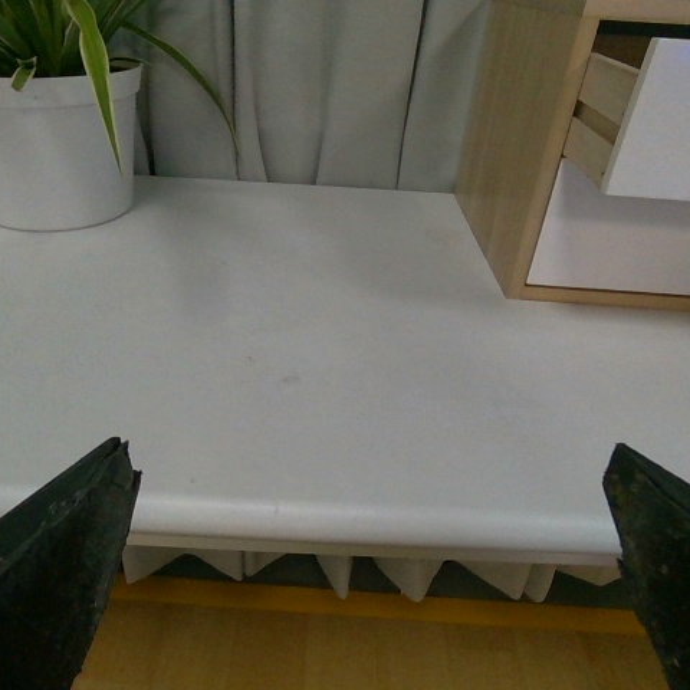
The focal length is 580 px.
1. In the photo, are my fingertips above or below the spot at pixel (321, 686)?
Above
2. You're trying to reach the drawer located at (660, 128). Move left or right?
Right
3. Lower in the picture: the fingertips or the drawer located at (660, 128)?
The fingertips
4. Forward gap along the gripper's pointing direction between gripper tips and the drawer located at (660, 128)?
9.7 in
